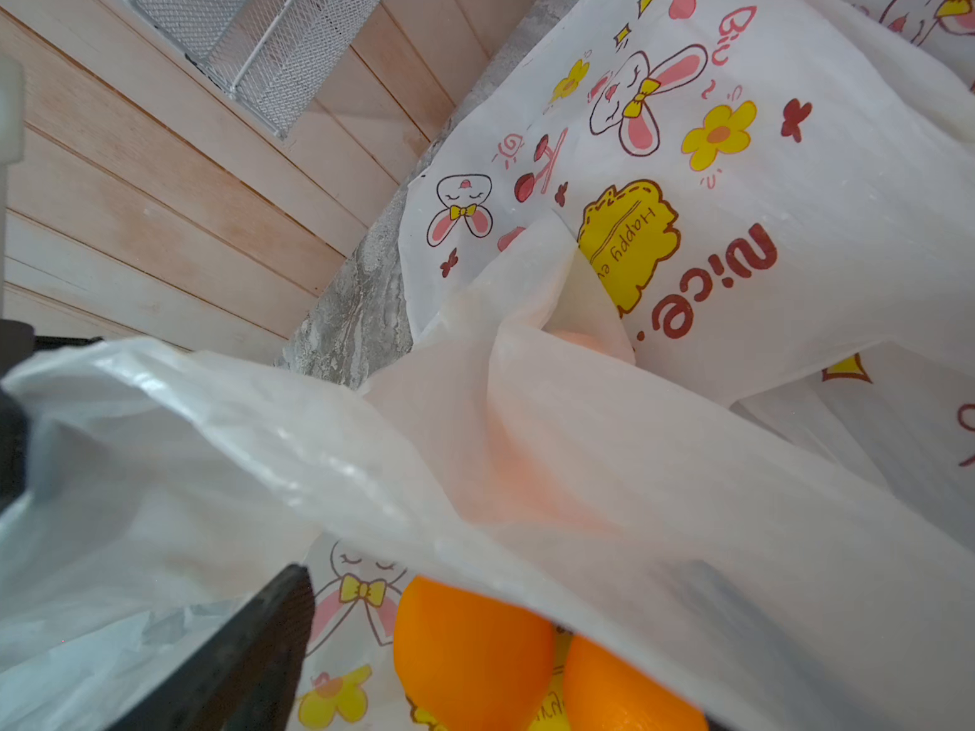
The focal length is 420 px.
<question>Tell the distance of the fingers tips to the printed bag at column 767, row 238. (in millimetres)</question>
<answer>About 188 millimeters.</answer>
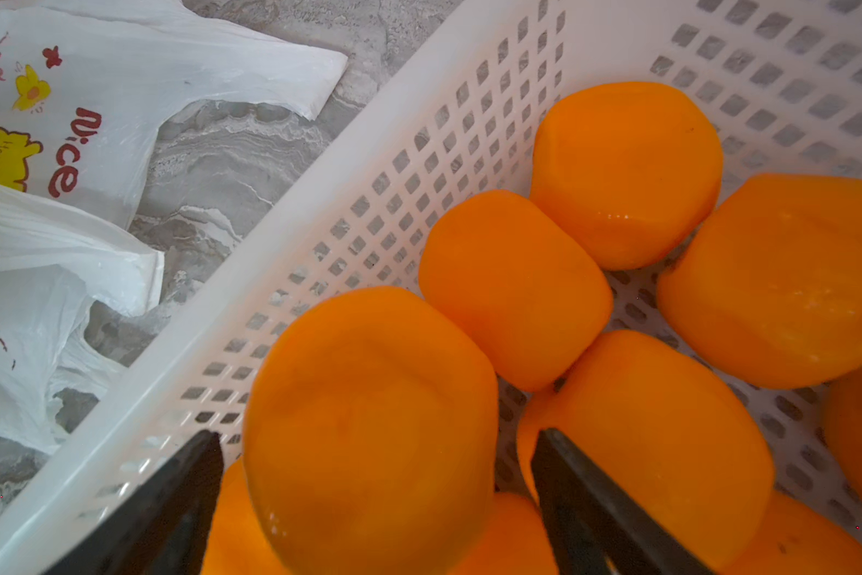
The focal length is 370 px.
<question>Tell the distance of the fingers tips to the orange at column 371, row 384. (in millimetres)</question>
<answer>About 17 millimeters.</answer>
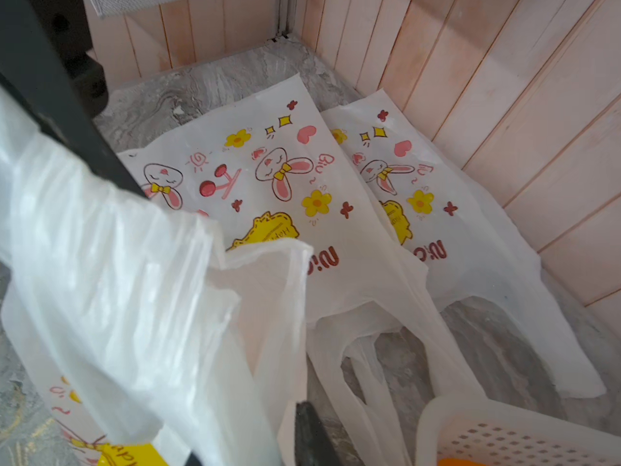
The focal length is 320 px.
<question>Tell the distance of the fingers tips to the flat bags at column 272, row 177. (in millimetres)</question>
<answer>About 369 millimeters.</answer>
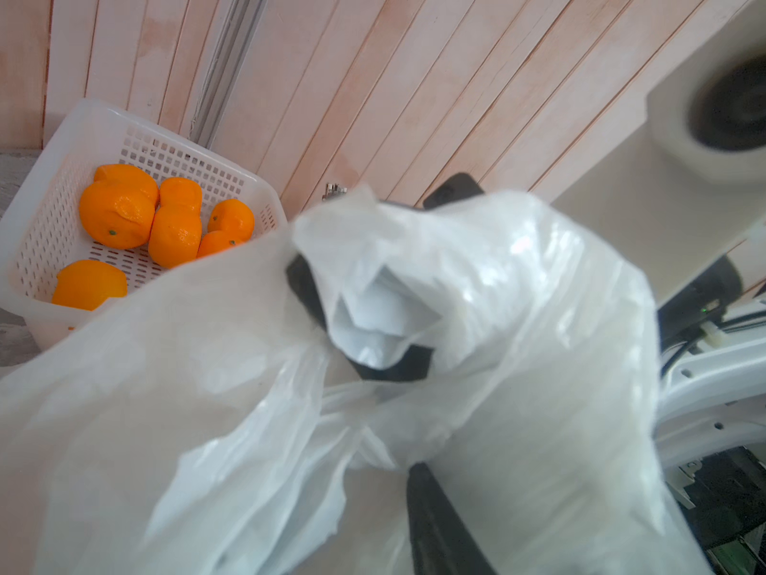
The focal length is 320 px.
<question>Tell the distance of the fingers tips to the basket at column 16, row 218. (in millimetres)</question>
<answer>About 311 millimeters.</answer>
